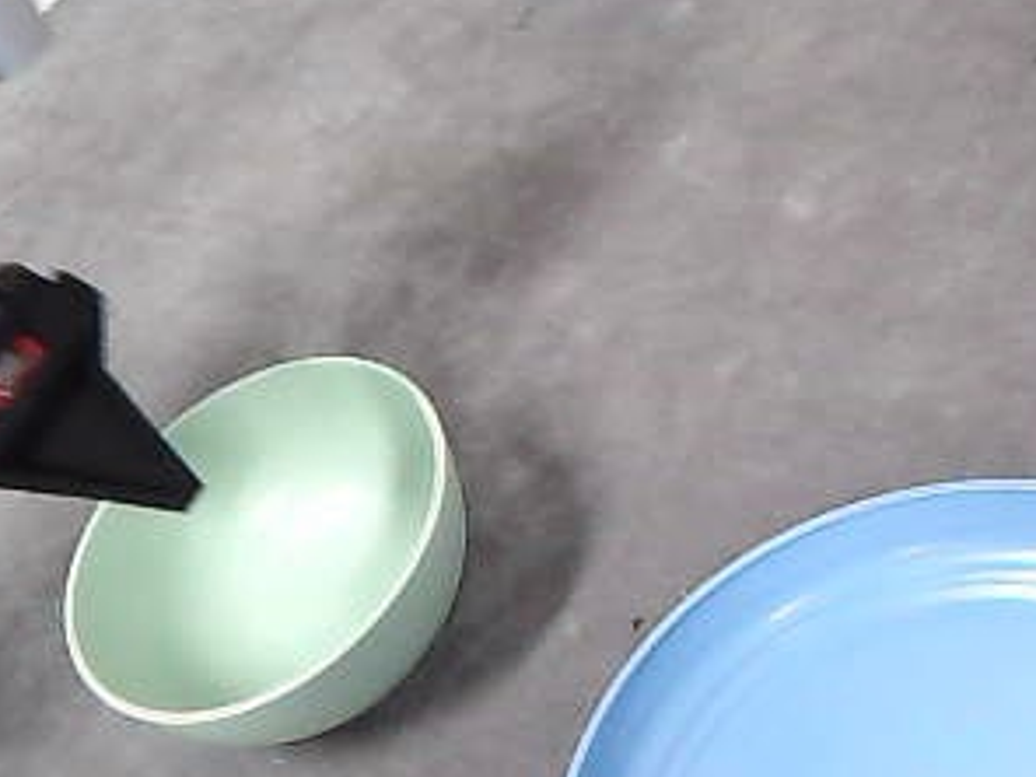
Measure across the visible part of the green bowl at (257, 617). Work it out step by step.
Physical size ≈ 13.1 cm
Edge pixels: (140, 719), (424, 395)
Apparent size = √((424 - 140)² + (719 - 395)²) = 431 px
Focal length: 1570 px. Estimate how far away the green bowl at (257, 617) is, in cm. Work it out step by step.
Distance = focal length × physical size / apparent size = 1570 × 13.1 / 431 = 47.7 cm
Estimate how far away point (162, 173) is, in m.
0.722
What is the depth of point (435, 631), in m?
0.469
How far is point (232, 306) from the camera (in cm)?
64.2
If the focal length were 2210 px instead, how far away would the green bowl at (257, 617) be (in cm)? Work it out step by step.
Distance = focal length × physical size / apparent size = 2210 × 13.1 / 431 = 67.2 cm
